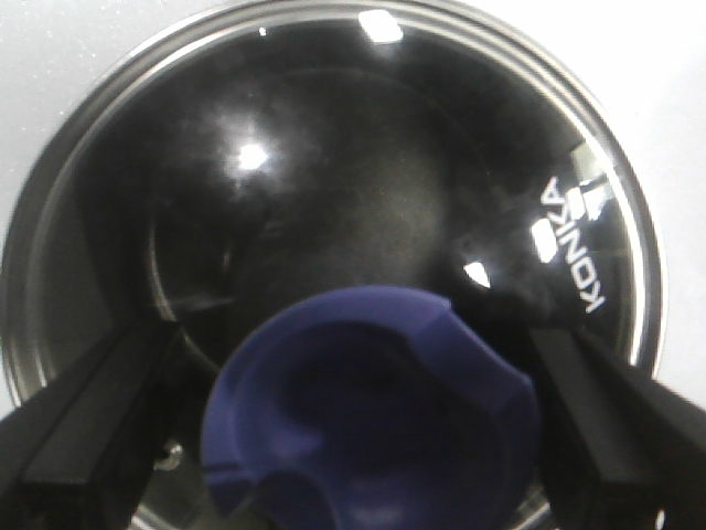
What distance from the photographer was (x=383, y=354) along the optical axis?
96 millimetres

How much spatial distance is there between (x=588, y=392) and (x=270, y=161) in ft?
0.50

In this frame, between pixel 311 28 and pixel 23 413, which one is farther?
pixel 311 28

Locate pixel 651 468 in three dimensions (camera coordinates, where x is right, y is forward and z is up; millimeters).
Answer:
(41, 75, -31)

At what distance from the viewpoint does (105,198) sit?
16.6 centimetres

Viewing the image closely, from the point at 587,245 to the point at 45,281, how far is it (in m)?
0.15

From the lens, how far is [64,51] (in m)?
0.20

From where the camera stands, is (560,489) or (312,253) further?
(312,253)

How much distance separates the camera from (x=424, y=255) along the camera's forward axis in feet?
0.73

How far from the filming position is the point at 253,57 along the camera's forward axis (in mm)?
145

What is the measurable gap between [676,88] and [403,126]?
120 mm

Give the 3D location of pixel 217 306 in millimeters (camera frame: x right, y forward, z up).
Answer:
(-53, 211, -26)

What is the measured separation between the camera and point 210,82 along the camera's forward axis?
0.17 meters

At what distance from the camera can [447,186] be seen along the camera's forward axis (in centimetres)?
21.8

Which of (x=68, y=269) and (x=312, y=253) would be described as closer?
(x=68, y=269)

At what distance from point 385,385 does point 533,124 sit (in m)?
0.10

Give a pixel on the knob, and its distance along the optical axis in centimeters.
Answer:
[375, 414], 10.2 centimeters

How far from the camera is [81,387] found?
0.284 feet
